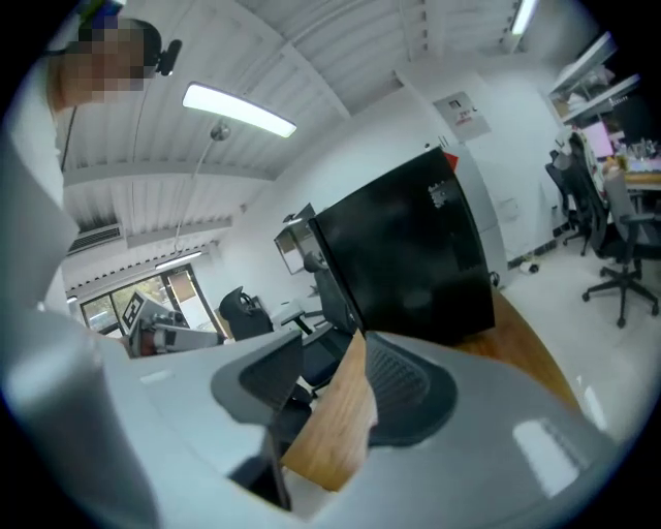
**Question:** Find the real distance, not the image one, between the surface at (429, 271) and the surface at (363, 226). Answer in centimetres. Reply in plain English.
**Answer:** Roughly 18.6 centimeters in a straight line.

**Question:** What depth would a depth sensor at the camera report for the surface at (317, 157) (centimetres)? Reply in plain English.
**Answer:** Somewhere near 214.5 centimeters.

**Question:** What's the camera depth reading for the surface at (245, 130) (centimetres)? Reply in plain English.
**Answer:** It's roughly 145.0 centimeters from the lens.

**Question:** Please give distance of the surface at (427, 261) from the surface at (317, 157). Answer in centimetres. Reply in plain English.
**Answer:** Somewhere around 245.9 centimeters.

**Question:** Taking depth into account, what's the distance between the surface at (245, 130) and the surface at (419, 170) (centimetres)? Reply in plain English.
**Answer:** It comes to 224.3 centimeters.

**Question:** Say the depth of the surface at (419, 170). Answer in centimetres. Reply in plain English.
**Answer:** About 27.4 centimeters.

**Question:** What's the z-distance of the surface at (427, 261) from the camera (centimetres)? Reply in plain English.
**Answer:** Maybe 31.9 centimeters.

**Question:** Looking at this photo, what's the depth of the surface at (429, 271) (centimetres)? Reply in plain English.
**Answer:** 32.2 centimeters, roughly.

